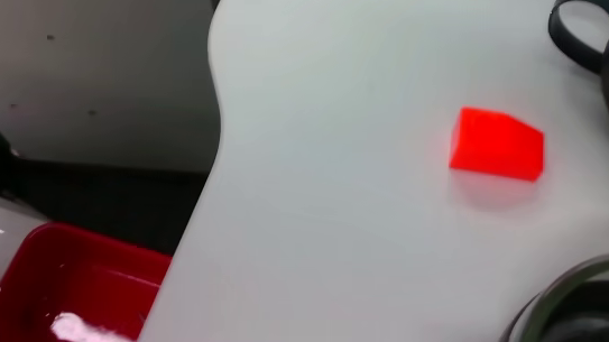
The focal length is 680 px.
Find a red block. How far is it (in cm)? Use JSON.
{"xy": [497, 142], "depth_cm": 23.1}
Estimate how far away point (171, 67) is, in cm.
66.7
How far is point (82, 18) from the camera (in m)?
0.604
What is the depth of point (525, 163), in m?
0.234
